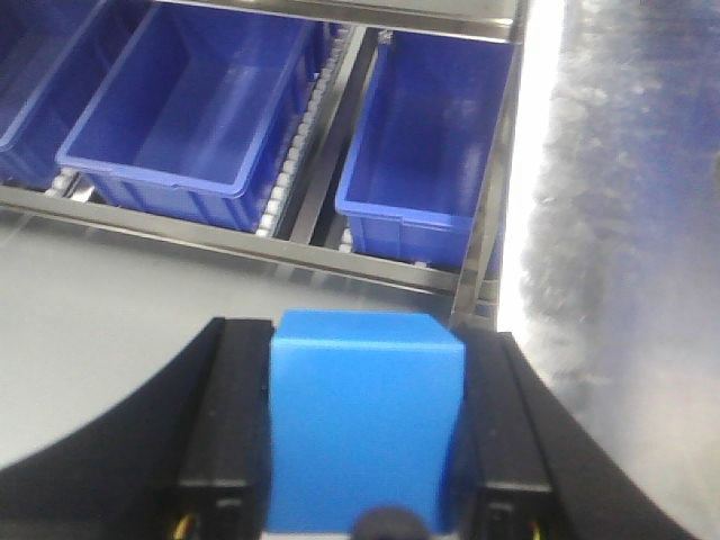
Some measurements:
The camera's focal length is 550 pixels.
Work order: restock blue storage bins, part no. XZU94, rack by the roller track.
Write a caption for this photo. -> A gripper holds a bright blue object near several dark blue bins in a metal frame.
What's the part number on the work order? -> Part no. XZU94
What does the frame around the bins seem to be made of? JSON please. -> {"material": "metal"}
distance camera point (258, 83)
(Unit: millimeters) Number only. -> 1028
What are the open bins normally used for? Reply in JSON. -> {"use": "holding and sorting items"}
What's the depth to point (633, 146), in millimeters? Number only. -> 333
